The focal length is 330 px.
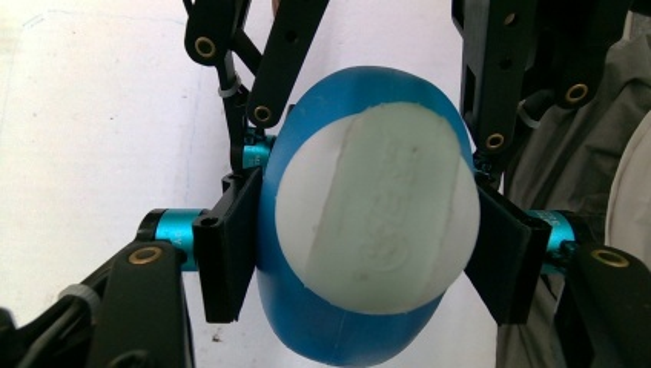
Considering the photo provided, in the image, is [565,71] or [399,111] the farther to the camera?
[565,71]

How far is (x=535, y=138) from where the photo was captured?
35.9 cm

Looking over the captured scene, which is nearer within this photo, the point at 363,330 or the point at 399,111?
the point at 399,111

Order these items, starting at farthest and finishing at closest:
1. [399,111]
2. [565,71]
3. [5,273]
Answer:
[5,273] → [565,71] → [399,111]

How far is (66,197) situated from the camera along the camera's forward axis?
0.307 m

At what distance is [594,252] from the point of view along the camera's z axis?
0.067 m

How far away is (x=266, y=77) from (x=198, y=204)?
0.792 ft

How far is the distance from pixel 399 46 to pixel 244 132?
10.56 inches

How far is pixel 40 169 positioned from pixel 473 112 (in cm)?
37.4

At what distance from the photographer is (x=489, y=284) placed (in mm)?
85

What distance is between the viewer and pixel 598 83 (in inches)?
3.57

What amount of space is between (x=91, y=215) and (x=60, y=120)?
9.6 cm

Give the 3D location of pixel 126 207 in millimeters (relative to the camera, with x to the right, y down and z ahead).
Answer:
(-185, 22, 308)

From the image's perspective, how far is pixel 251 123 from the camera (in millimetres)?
115

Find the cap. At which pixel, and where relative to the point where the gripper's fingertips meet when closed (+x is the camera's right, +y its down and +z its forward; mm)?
[376,223], offset (0, 0, -49)

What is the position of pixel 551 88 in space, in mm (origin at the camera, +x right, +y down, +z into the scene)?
(64, -27, 94)

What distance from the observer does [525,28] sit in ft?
0.272

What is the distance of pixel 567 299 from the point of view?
67 millimetres
